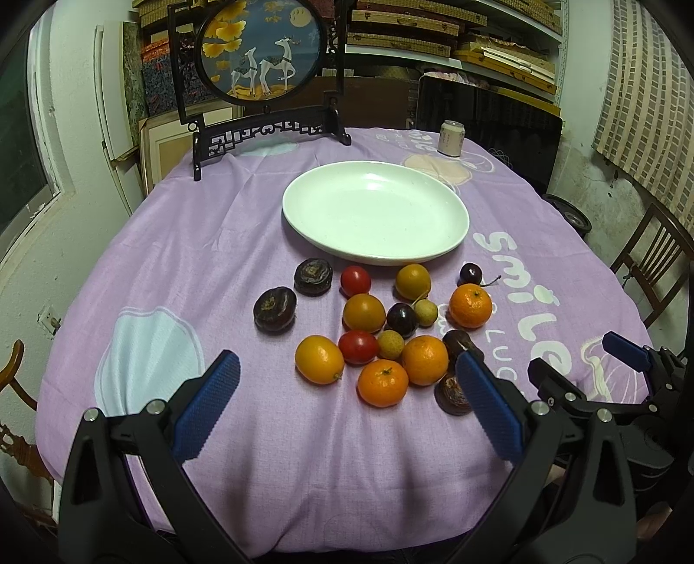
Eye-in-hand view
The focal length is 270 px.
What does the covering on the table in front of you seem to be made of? It seems to be made of fabric.
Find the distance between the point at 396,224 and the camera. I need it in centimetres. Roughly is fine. Approximately 35 centimetres.
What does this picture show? It shows a table with a purple cloth, where assorted small fruits and vegetables lie in front of an empty pale plate, with robot grippers reaching in from the edges.
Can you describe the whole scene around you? I am facing a table in a cluttered room, with a group of colourful round produce near the middle and an empty plate just behind it. A decorative round panel in a dark frame stands at the back left, and a can stands at the back right. Behind the table are shelves stacked with boxes, and there are wooden chairs at the sides.
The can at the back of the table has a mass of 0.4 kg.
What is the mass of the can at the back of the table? The can has a mass of 0.4 kg.
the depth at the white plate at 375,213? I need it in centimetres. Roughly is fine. Approximately 37 centimetres.
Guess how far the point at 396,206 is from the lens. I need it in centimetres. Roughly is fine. Approximately 39 centimetres.
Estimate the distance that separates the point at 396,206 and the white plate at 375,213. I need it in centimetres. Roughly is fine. Approximately 4 centimetres.
